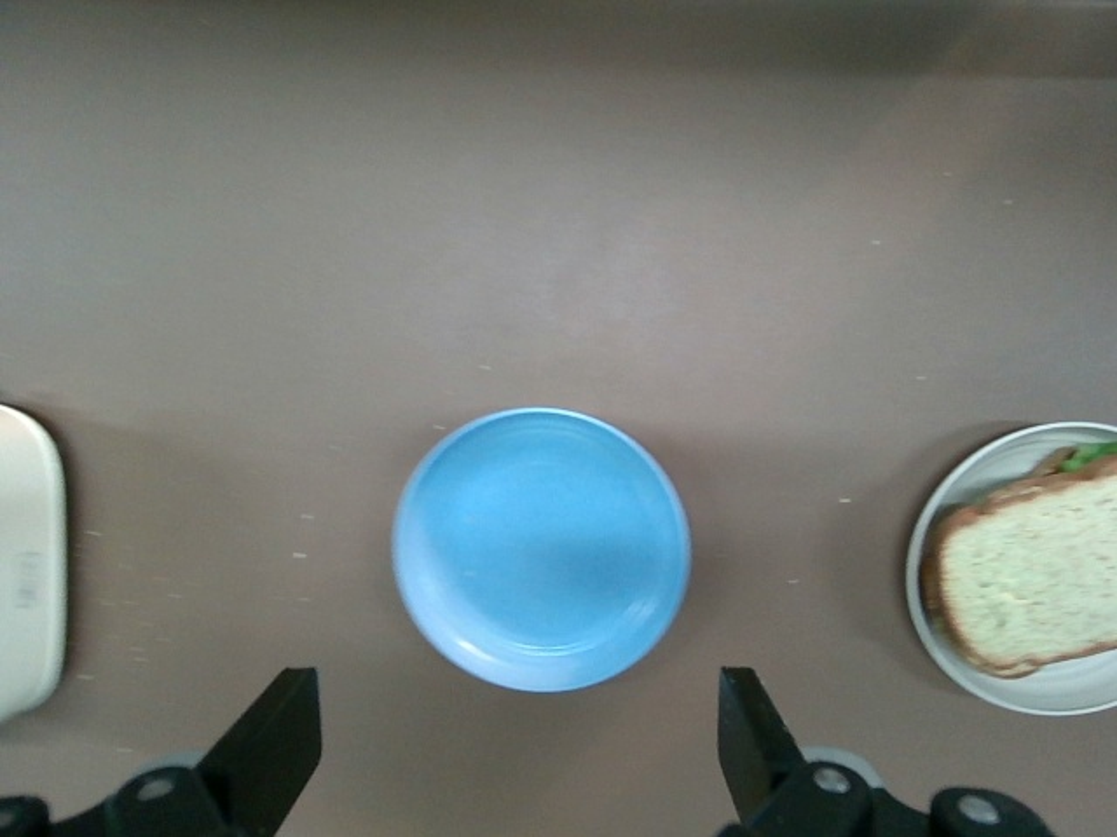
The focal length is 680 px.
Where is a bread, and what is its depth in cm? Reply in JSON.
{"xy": [1018, 579], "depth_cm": 41.8}
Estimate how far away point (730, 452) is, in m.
0.467
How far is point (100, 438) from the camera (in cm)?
49.1
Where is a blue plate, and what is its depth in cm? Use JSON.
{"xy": [541, 539], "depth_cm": 47.4}
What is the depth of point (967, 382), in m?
0.454
